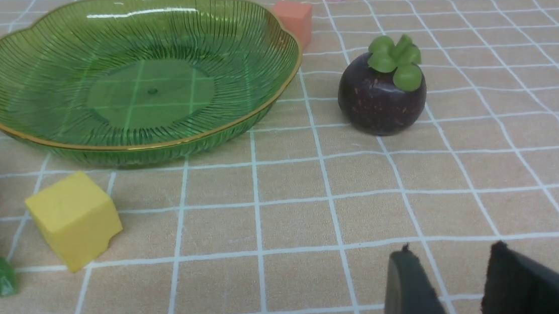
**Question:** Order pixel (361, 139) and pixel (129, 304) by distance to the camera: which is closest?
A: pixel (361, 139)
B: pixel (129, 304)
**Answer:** B

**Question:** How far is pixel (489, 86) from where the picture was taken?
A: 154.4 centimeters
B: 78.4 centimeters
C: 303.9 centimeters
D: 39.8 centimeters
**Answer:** D

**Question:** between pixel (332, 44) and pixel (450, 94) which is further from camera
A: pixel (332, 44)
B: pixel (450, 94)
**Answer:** A

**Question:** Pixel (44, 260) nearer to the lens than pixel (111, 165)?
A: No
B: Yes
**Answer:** B

